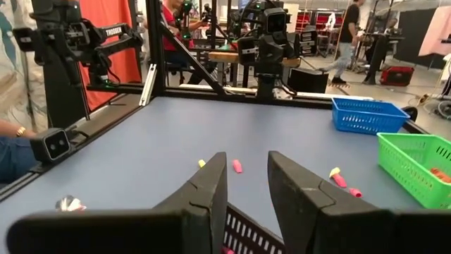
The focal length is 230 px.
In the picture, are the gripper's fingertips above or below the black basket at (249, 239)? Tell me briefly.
The gripper's fingertips appear above the black basket at (249, 239) in the picture.
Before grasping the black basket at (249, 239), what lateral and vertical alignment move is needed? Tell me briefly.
Shift 1.5 centimeters right and 13.4 centimeters down.
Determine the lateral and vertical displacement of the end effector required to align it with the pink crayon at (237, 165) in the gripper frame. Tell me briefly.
Move 1.0 centimeters right and 14.3 centimeters down.
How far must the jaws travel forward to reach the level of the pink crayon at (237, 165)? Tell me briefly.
Roughly 24.6 centimeters ahead of the tips.
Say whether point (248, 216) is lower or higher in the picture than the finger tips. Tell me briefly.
Point (248, 216) is lower in the picture.
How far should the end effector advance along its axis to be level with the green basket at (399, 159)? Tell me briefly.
Approx. 22.5 centimeters.
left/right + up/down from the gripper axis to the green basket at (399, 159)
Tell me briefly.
You'd move 26.7 centimeters right and 12.0 centimeters down.
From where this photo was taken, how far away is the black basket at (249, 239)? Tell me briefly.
23.4 centimeters, roughly.
